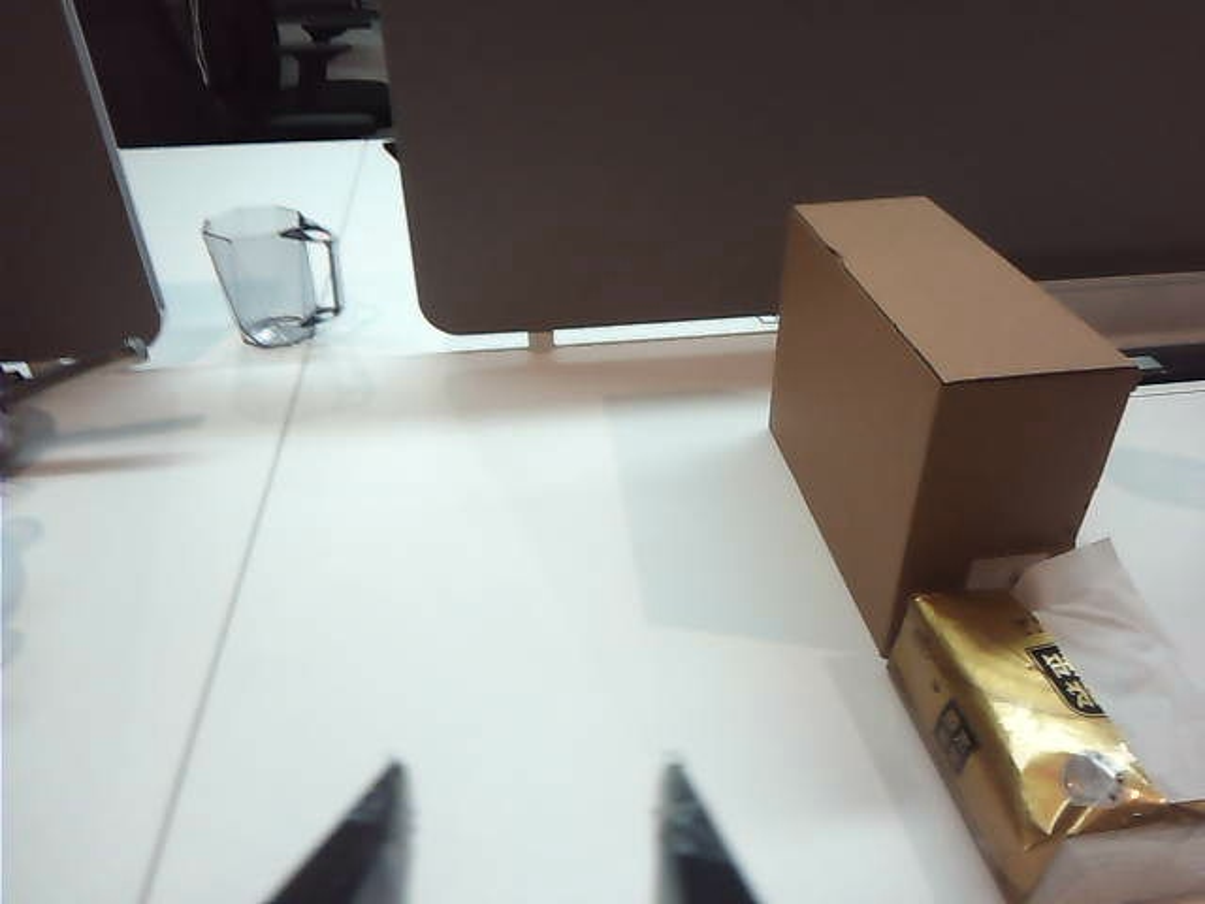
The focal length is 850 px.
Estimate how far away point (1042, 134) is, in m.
0.684
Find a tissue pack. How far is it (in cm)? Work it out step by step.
Pixel: (1064, 810)
Edge pixels: (970, 824), (1099, 706)
Size in pixels = √((1099 − 970)² + (824 − 706)²) = 175 px
Real size ≈ 7.4 cm
Depth = focal length × real size / size in pixels = 850 × 7.4 / 175 = 35.9 cm
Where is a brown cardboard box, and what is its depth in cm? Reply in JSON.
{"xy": [947, 405], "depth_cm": 37.4}
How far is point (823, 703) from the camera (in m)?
0.437
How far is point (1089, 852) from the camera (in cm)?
32.5
